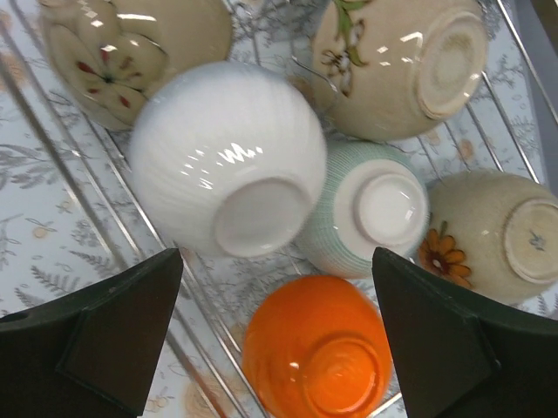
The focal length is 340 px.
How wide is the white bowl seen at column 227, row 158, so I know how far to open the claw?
approx. 10.5 centimeters
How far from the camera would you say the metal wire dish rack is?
approx. 28.2 centimeters
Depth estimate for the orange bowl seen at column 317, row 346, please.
approx. 21.6 centimeters
